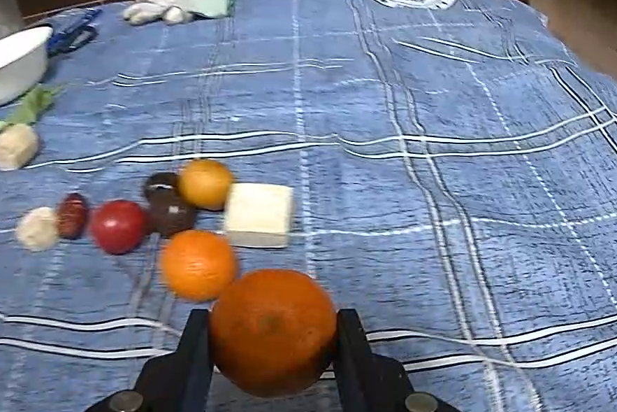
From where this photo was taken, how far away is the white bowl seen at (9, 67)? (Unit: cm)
Roughly 37.8 centimeters from the viewpoint.
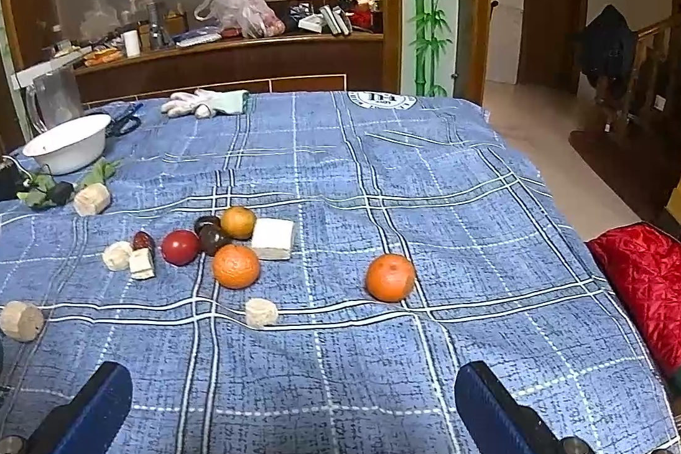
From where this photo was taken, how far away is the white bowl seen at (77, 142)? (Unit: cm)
Roughly 46.0 centimeters from the viewpoint.
